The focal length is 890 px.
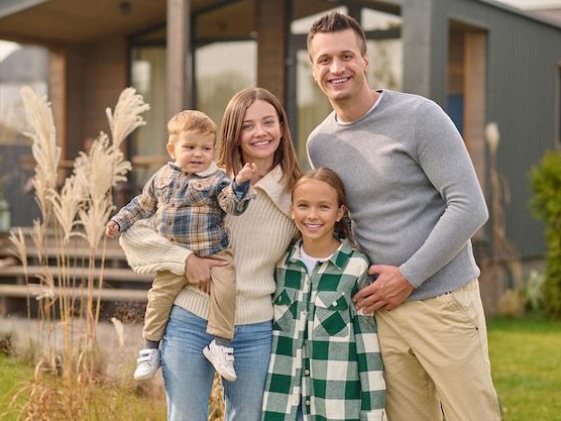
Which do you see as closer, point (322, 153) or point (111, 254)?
point (322, 153)

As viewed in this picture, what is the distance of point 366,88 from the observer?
3373 mm

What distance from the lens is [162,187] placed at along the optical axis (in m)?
3.33

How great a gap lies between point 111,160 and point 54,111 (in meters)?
8.72

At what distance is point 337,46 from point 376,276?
0.87 m

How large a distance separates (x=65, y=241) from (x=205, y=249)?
1.72 meters

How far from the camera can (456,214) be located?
124 inches

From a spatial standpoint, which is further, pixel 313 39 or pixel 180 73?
pixel 180 73

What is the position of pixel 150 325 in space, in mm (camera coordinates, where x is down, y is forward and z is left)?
(421, 3262, 474)

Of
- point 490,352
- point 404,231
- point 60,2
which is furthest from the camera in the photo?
point 60,2

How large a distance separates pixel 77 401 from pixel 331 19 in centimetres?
224

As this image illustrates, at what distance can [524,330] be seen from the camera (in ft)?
32.3

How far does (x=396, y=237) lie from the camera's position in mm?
3293

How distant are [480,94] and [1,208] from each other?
6280 mm

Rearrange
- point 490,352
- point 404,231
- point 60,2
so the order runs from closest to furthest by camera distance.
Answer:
point 404,231 < point 490,352 < point 60,2

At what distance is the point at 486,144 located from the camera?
11.6 meters

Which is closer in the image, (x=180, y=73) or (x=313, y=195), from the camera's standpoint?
(x=313, y=195)

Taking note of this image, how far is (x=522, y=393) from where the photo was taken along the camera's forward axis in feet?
22.3

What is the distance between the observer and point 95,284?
29.4 ft

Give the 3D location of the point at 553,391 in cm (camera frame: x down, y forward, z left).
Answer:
(140, 693, -212)

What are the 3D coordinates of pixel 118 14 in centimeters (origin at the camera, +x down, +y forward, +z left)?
(-263, 1198, 218)

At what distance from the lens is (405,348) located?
10.9 ft

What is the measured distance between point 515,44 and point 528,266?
3309 millimetres
